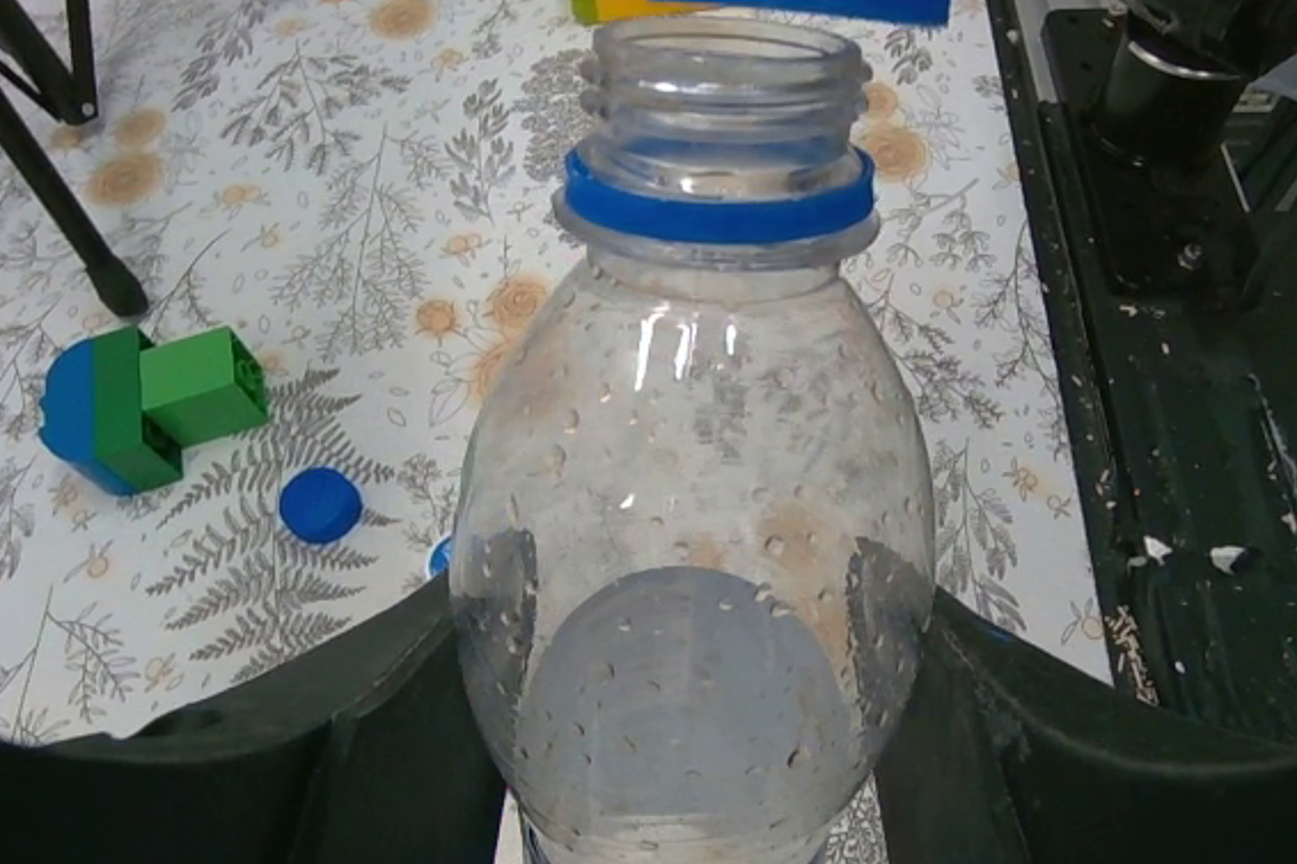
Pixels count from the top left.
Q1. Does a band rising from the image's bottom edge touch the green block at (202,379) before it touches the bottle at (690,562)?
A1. no

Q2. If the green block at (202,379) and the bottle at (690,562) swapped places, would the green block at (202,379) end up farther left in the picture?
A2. no

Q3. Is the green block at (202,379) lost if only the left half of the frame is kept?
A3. no

